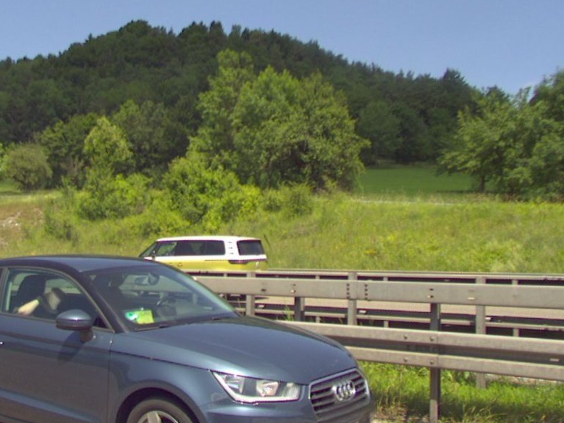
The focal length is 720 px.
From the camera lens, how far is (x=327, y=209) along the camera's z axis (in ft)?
118

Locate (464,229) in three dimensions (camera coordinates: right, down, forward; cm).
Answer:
(717, 75, 3222)

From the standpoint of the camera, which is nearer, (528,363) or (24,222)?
(528,363)

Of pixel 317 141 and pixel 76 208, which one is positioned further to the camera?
pixel 317 141

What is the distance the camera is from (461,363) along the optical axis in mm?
6443

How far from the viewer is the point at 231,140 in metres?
65.7

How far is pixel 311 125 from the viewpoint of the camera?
56.2 m

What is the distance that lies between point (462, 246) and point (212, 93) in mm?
39698

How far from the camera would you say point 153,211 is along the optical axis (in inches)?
1633

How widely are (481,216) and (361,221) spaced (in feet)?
16.4

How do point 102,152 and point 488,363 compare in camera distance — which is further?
point 102,152

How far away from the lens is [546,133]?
55.1 meters

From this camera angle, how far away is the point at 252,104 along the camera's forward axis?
59164mm

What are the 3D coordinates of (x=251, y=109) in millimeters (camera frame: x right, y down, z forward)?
(-2541, -7856, 58751)

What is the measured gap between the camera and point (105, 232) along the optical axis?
40.8 m

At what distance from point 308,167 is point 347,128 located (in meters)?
4.28

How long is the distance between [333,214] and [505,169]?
22432mm

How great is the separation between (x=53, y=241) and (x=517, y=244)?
25.5 metres

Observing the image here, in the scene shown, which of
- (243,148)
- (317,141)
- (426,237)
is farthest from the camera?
(243,148)

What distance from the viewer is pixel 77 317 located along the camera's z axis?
16.2ft

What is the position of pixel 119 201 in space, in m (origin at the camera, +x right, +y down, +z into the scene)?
(-10.02, -0.64, 43.98)

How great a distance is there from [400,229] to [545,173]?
882 inches

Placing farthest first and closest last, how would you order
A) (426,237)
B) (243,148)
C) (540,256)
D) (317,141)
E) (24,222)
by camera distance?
1. (243,148)
2. (317,141)
3. (24,222)
4. (426,237)
5. (540,256)
